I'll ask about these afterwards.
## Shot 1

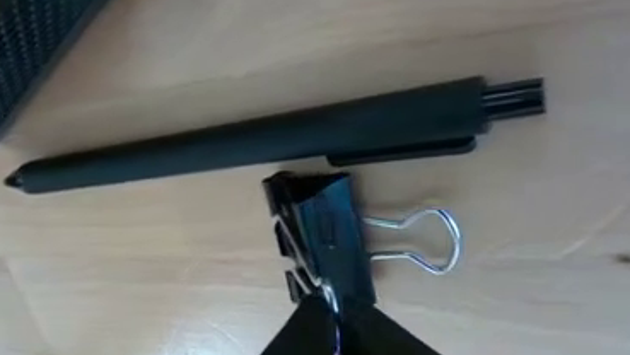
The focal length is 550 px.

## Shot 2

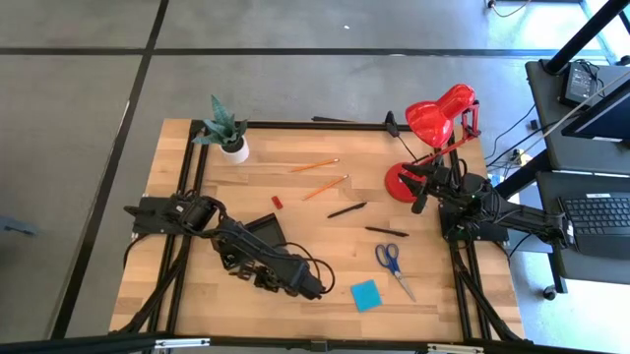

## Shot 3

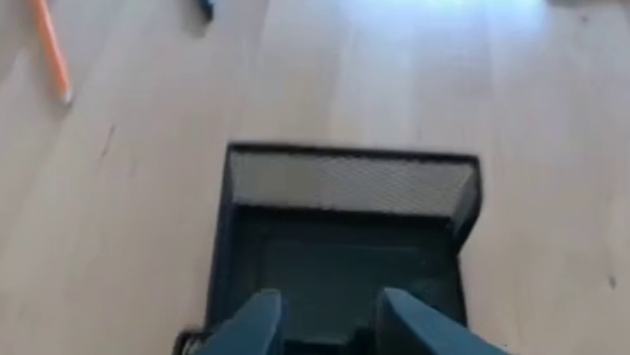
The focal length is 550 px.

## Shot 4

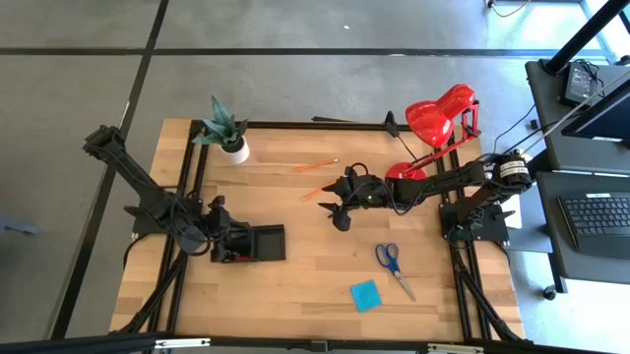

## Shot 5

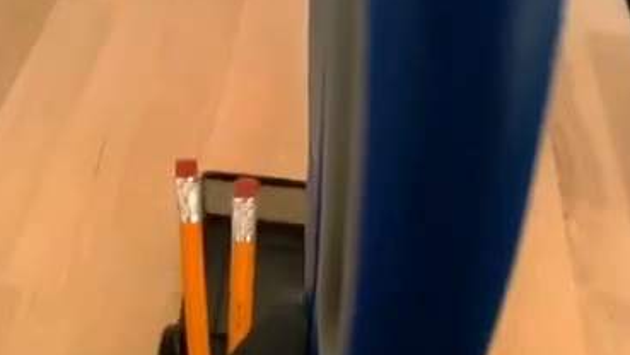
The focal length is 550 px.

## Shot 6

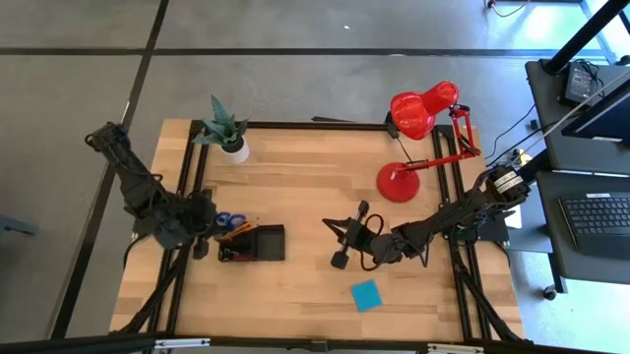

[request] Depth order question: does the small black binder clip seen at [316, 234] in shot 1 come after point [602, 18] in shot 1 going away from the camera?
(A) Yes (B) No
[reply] (A) Yes
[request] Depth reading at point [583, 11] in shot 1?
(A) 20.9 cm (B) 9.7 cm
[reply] (B) 9.7 cm
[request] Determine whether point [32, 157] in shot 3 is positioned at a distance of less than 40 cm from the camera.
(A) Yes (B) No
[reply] (A) Yes
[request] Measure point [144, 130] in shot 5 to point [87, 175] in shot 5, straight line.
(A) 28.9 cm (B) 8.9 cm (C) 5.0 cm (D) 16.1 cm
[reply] (C) 5.0 cm
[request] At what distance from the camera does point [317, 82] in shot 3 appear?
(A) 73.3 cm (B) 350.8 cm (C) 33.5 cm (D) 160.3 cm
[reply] (C) 33.5 cm
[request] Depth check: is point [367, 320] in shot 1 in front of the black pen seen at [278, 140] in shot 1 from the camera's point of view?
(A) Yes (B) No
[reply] (A) Yes
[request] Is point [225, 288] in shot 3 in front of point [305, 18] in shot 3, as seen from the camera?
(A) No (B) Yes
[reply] (B) Yes
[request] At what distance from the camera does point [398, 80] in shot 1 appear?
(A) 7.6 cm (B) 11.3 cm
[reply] (B) 11.3 cm
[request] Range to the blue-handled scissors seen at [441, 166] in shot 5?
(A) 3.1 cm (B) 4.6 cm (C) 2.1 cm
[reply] (B) 4.6 cm
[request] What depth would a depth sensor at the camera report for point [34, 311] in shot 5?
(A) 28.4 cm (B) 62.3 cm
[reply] (A) 28.4 cm
